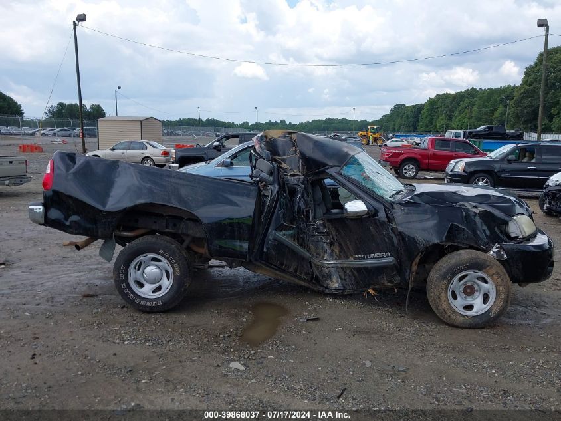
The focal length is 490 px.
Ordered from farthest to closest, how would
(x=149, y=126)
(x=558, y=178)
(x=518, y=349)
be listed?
(x=149, y=126) → (x=558, y=178) → (x=518, y=349)

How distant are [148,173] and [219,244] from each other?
3.29ft

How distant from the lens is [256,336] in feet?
14.7

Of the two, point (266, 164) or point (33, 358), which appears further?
point (266, 164)

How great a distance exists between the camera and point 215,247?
191 inches

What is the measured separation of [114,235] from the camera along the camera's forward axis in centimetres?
521

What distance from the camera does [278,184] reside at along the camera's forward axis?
16.4 feet

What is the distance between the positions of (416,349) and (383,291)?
59.7 inches

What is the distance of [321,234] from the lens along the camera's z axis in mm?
4969

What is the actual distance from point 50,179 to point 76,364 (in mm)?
1958

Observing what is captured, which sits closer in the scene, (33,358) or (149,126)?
(33,358)

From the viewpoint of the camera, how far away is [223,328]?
4644 millimetres

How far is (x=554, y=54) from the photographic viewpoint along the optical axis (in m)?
76.5

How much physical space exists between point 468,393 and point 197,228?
289 cm

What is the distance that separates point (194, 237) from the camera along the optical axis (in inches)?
201

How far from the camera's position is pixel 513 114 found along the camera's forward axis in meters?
79.1

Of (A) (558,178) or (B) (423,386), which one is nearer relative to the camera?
(B) (423,386)

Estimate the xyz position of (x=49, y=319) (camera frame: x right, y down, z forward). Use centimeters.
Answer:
(-223, 105, 474)

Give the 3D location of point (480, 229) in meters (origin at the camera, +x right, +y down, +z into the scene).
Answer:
(1.90, 0.18, 4.65)

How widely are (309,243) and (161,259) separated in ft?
4.91

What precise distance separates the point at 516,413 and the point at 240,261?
2.74 meters

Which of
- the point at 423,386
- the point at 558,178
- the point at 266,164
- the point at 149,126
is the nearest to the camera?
the point at 423,386

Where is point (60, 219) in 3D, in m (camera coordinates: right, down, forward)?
(-2.20, 0.09, 4.93)
